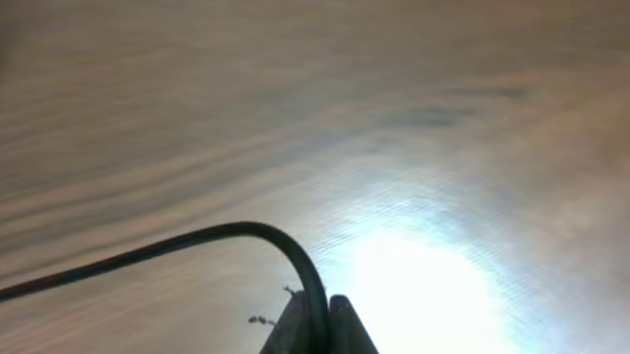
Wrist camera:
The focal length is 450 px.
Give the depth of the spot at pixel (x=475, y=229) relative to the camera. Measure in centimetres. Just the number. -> 24.7
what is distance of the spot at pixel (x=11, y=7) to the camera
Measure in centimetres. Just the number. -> 15.5
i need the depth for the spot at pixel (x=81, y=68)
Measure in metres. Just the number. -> 0.166
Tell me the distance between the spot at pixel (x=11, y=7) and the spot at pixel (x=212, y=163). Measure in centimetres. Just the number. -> 8.9
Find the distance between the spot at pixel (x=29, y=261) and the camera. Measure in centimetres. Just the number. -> 17.1
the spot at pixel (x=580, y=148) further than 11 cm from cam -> yes
